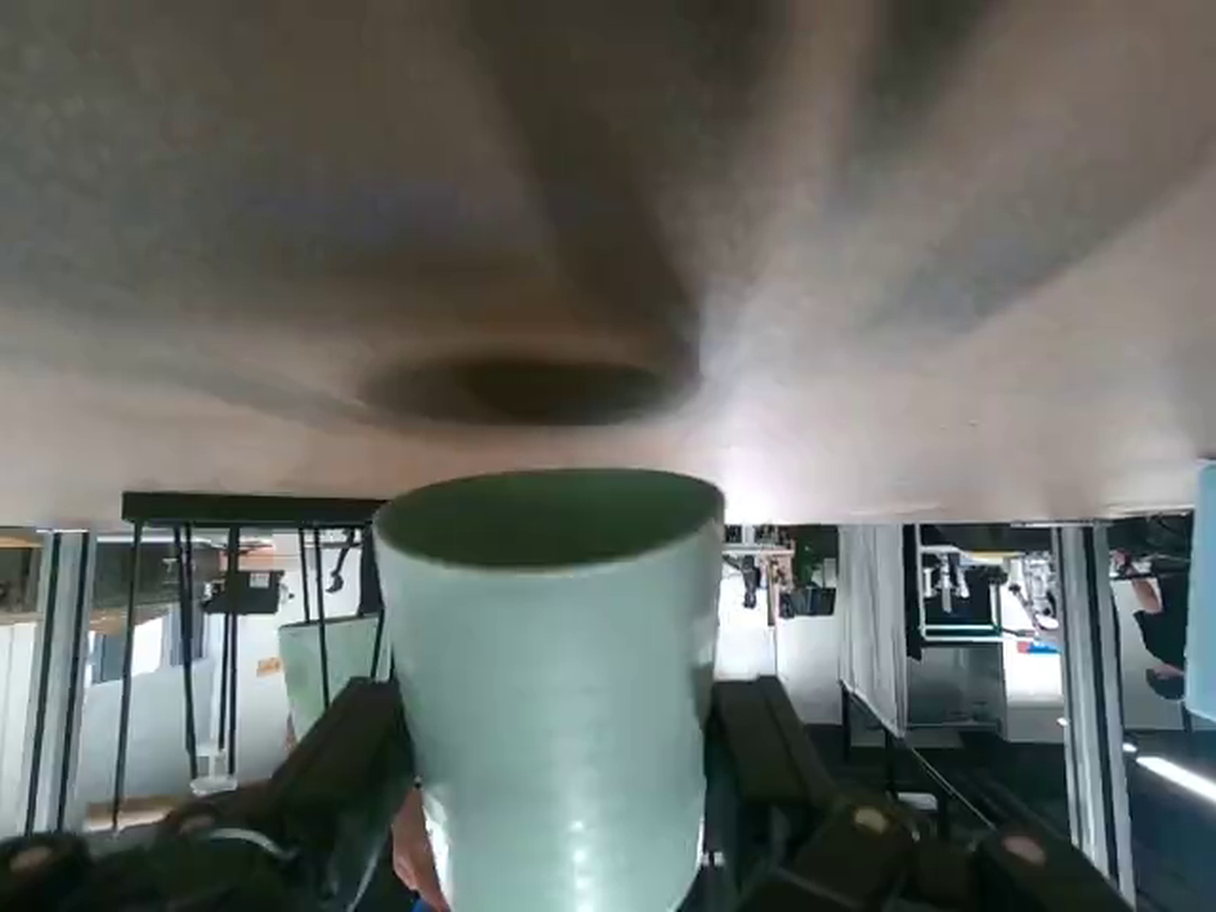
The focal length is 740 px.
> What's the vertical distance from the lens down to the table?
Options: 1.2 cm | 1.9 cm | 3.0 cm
3.0 cm
